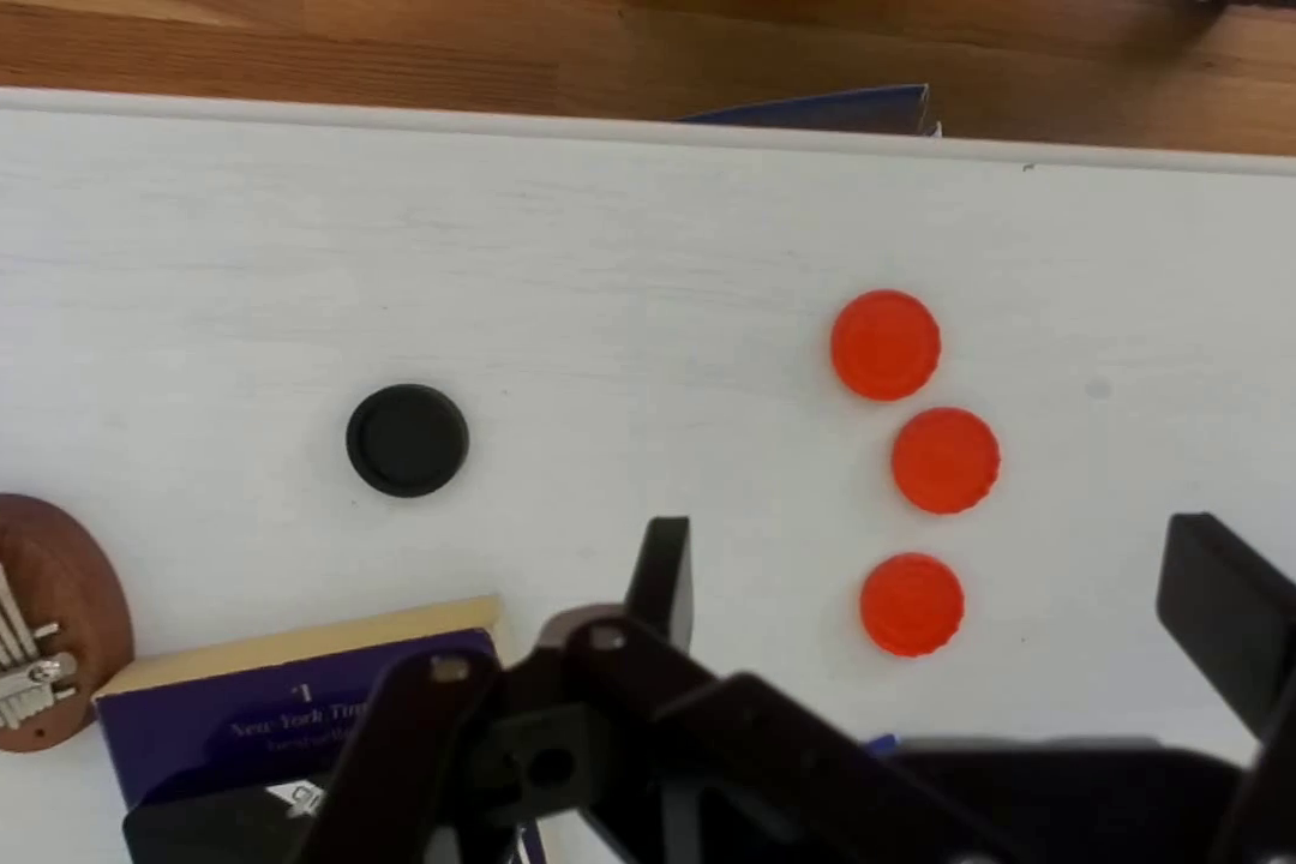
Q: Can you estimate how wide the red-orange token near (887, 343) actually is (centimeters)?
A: ~3.2 cm
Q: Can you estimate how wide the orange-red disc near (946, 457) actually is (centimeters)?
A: ~3.3 cm
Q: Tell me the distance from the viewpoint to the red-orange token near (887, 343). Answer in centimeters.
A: ~25.5 cm
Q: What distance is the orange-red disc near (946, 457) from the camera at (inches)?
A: ~10.3 in
